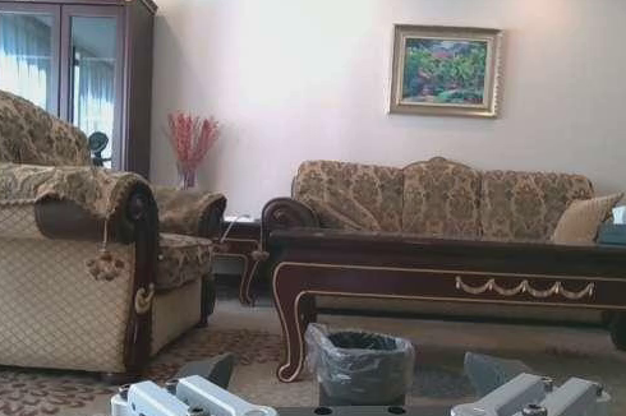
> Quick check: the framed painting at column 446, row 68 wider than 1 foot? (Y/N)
Y
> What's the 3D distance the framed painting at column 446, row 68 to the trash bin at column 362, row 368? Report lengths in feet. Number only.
10
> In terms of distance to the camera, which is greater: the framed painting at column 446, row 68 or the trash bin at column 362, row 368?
framed painting
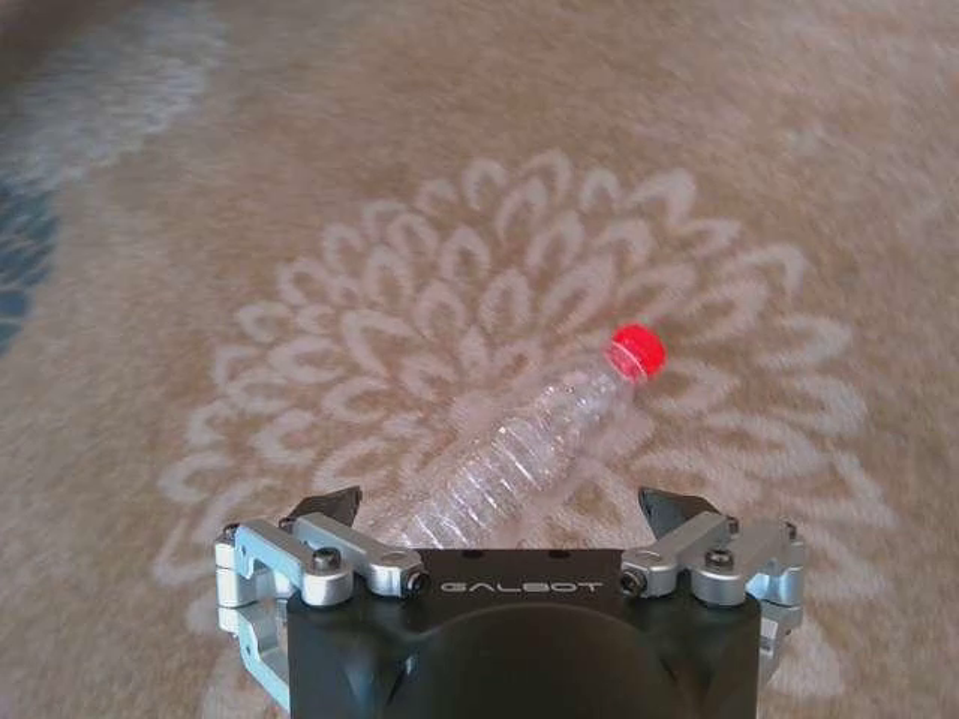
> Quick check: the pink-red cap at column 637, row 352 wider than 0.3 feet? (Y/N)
N
